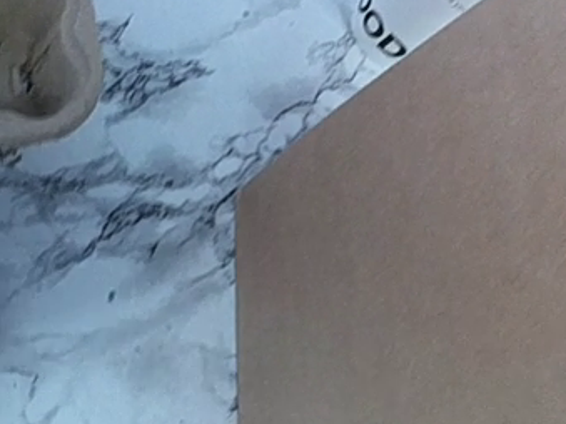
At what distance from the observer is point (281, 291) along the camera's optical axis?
24.4 cm

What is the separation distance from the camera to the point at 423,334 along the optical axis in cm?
16.5

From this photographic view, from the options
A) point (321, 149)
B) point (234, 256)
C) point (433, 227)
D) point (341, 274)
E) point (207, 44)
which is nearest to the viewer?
point (433, 227)

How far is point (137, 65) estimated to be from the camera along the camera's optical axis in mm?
298

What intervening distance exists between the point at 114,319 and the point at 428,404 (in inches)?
6.00

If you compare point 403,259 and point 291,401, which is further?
point 291,401

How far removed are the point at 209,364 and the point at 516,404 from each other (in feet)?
0.550

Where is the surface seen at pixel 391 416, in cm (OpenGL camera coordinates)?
(3.6, -6.5, -17.1)

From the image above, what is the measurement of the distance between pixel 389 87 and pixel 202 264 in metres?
0.135

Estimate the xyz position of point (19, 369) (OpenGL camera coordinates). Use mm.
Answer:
(-115, -67, -220)

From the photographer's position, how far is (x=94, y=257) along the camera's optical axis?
254mm

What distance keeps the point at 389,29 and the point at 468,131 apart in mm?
225

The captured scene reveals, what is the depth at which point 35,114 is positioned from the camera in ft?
0.820

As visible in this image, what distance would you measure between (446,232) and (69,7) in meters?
0.194

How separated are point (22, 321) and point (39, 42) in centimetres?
13.4

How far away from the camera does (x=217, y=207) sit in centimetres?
29.4

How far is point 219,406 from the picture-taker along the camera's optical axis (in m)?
0.260

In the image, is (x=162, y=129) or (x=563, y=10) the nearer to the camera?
(x=563, y=10)

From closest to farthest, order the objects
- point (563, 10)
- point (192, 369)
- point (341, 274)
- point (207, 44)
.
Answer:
point (563, 10) < point (341, 274) < point (192, 369) < point (207, 44)

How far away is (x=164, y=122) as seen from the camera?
29.5 centimetres

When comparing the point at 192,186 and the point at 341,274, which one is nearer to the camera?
the point at 341,274

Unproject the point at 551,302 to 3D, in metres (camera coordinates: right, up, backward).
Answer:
(0.065, -0.021, -0.125)

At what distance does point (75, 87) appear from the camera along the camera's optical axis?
23.0 centimetres
